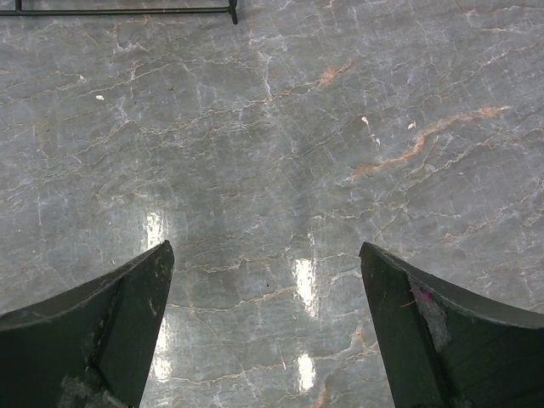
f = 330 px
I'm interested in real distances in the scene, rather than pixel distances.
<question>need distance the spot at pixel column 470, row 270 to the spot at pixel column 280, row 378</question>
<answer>21.9 cm</answer>
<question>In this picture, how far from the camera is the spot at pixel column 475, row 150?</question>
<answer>33.2 cm</answer>
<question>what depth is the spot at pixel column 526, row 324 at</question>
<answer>6.6 cm</answer>
